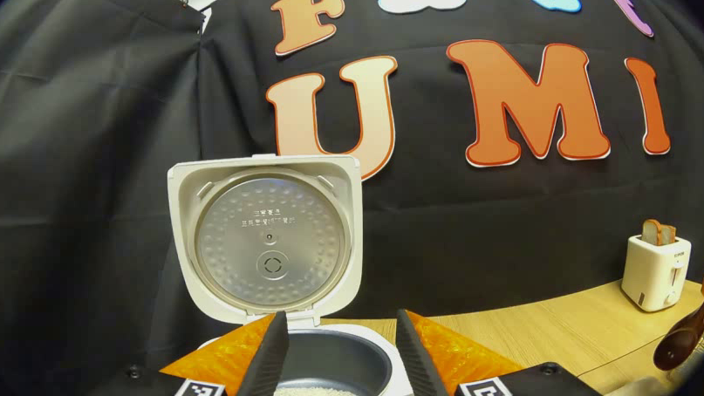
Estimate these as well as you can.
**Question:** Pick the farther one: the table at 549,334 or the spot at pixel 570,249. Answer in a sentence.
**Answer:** Measured from the camera, the farther of the table at 549,334 and the spot at pixel 570,249 is the spot at pixel 570,249.

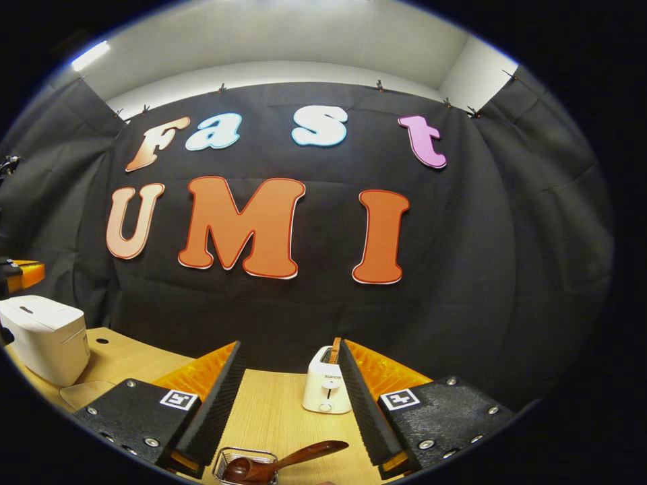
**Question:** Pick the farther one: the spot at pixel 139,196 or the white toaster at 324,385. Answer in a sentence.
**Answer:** Measured from the camera, the farther of the spot at pixel 139,196 and the white toaster at 324,385 is the spot at pixel 139,196.

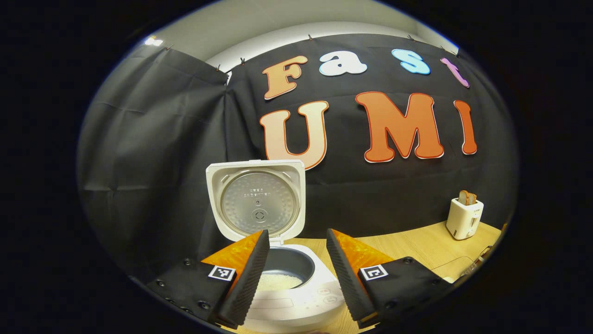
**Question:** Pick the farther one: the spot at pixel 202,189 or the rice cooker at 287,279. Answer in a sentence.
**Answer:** Measured from the camera, the farther of the spot at pixel 202,189 and the rice cooker at 287,279 is the spot at pixel 202,189.

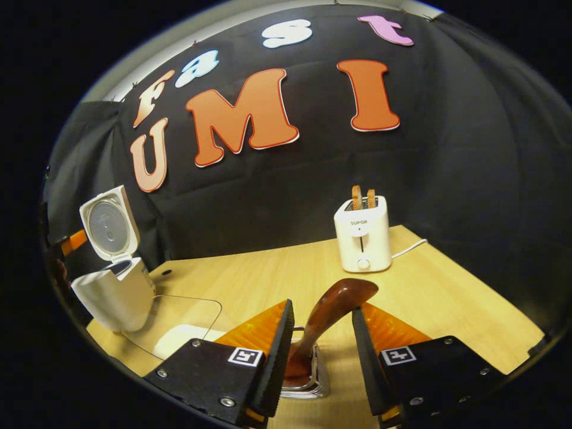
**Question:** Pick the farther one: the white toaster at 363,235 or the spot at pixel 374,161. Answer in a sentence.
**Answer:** Measured from the camera, the farther of the white toaster at 363,235 and the spot at pixel 374,161 is the spot at pixel 374,161.

